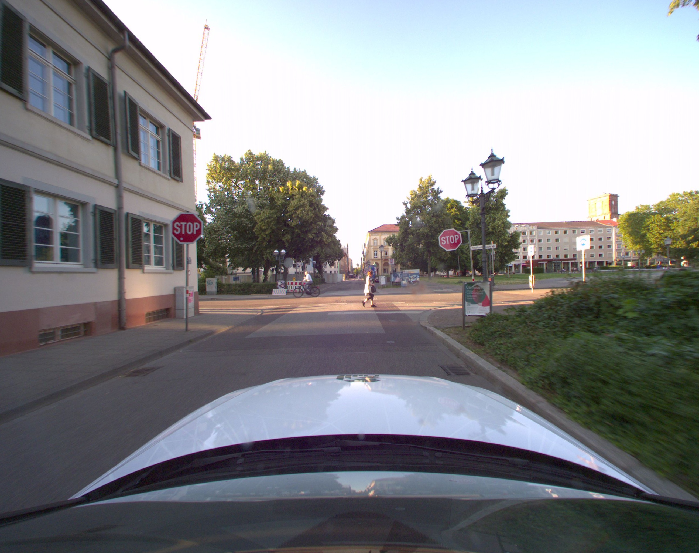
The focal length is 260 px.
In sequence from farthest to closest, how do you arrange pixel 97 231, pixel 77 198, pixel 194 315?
1. pixel 194 315
2. pixel 97 231
3. pixel 77 198

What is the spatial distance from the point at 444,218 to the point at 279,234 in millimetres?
23542

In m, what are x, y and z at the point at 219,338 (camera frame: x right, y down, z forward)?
(-3.65, 1.70, 7.07)

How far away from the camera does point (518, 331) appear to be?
4.80m

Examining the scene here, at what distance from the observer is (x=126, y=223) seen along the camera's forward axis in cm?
767

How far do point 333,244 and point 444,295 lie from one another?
14060 mm

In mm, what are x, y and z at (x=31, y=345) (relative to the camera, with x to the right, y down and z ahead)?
(-6595, 1421, 5342)

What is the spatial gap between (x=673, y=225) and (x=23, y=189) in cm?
11651

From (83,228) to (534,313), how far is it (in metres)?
10.8

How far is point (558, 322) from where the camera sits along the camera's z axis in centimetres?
450

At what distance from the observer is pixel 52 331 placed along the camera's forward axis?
233 inches

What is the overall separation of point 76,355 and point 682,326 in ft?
32.3

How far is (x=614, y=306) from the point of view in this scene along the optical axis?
4270 millimetres

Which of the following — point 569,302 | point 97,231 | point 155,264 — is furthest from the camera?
point 155,264

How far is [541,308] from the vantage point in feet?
16.6

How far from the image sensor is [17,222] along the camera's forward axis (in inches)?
203

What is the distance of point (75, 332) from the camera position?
6.34m

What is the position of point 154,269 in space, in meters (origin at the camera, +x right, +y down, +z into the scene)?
(-6.78, -0.19, 8.86)

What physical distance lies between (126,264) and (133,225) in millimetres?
1176

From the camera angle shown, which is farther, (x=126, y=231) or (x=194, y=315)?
(x=194, y=315)

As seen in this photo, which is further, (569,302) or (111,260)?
(111,260)

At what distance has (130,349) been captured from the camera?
5500mm
